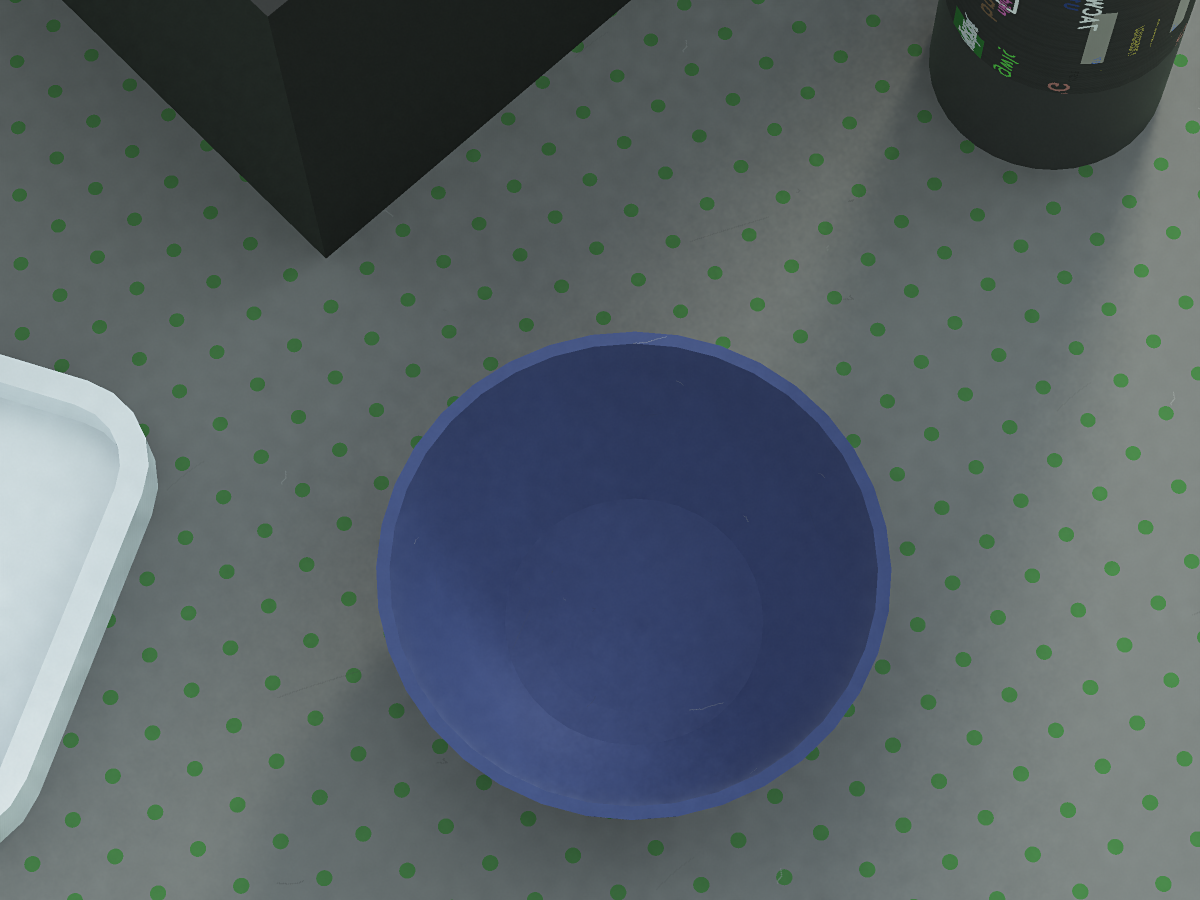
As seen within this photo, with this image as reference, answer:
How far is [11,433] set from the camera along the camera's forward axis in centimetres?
70.3

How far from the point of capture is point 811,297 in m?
0.716

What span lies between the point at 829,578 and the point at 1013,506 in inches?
2.20

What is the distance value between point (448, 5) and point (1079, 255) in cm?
17.0

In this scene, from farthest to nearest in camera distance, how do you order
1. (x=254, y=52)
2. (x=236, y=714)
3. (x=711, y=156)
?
(x=711, y=156) → (x=236, y=714) → (x=254, y=52)

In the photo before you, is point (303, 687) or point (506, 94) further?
point (506, 94)

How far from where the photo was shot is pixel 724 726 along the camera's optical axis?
2.196ft

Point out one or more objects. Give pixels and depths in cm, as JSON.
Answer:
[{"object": "bowl", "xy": [633, 575], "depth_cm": 68.7}]

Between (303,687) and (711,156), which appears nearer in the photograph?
(303,687)

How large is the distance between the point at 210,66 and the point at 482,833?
0.189 m

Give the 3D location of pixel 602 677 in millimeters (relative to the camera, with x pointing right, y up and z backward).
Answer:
(1, -53, -678)

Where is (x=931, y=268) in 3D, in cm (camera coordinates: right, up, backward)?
(8.2, 4.5, -71.9)

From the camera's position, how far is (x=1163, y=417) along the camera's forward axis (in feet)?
2.308

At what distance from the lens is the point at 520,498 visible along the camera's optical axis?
686mm

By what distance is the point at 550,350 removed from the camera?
2.186 ft

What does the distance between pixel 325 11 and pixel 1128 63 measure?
191mm

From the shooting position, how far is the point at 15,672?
68.1cm

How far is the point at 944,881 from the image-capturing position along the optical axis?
663 mm
